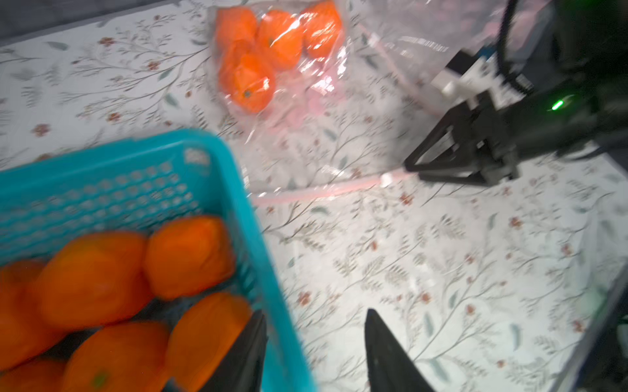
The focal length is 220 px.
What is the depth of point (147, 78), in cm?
30.2
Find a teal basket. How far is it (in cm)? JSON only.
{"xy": [131, 184], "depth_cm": 17.6}
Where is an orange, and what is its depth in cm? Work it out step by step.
Location: (190, 260)
Endpoints: (176, 220), (199, 292)
Apparent size = sqrt((199 - 176)**2 + (292 - 220)**2) = 76 px
Physical size ~ 6.0 cm
Distance = focal length * physical size / apparent size = 220 * 6.0 / 76 = 17.4 cm
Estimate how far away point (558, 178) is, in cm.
34.9
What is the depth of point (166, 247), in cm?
17.6
